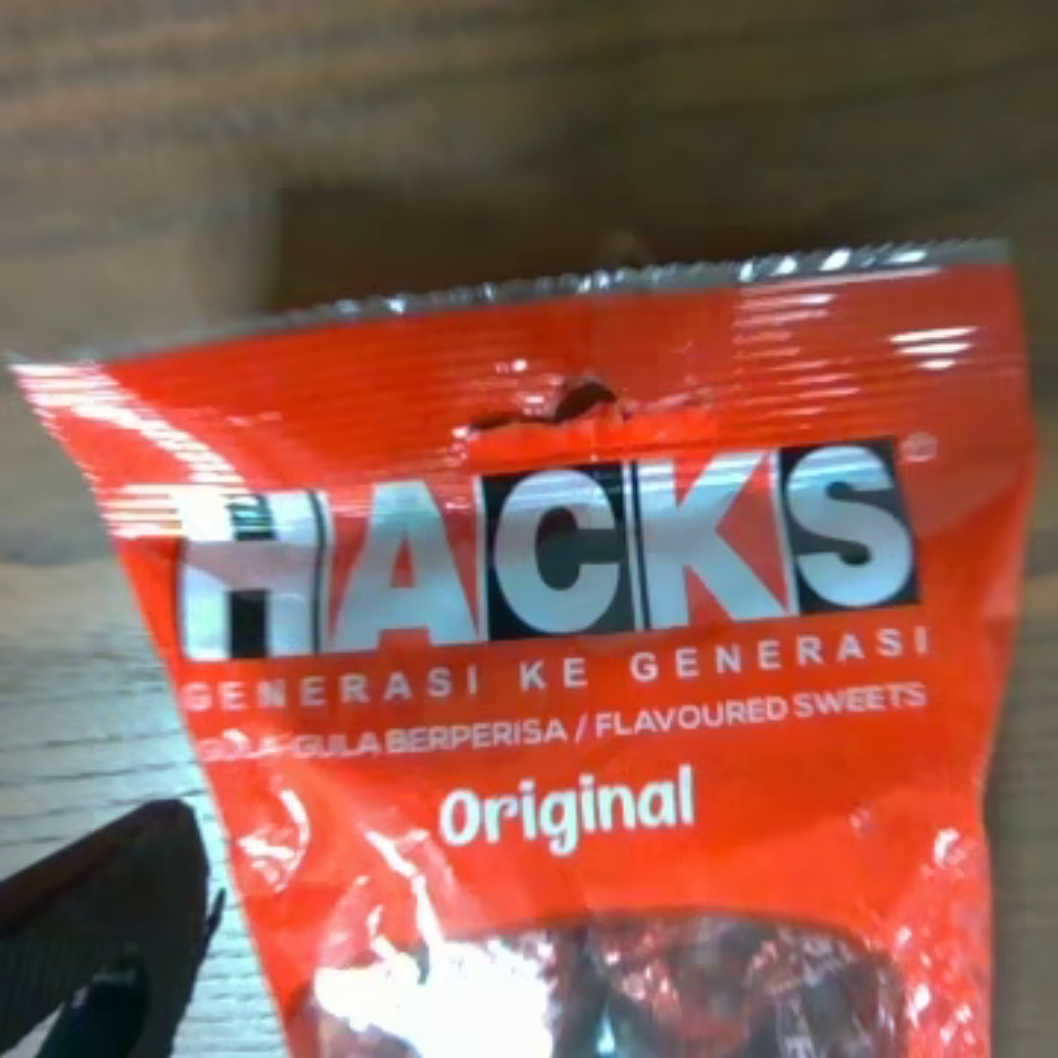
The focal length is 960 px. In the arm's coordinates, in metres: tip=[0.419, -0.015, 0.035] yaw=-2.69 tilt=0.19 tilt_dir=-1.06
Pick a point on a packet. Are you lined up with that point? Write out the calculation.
Packet: pixel (571, 533)
Going straight down, the gripper lands at: (650, 787)
Gap right in the image ≈ -0.010 m
Gap up in the image ≈ 0.028 m
Image right, in the arm's axes = (cos(yaw), sin(yaw)) = (cos(-2.69), sin(-2.69)) = (-0.900, -0.436)
Image up, in the arm's axes = (-sin(yaw), cos(yaw)) = (0.436, -0.900)
Move = gap right × image right + gap up × image up = -0.010 × (-0.900, -0.436) + 0.028 × (0.436, -0.900) = (0.021, -0.021) m
New position = tip + move = (0.419, -0.015) + (0.021, -0.021) = (0.440, -0.036) m
Length of the move = √(0.021² + (-0.021)²) = 0.030 m
Lined up (within 0.02 m)? 0.030 ≥ 0.02, so no
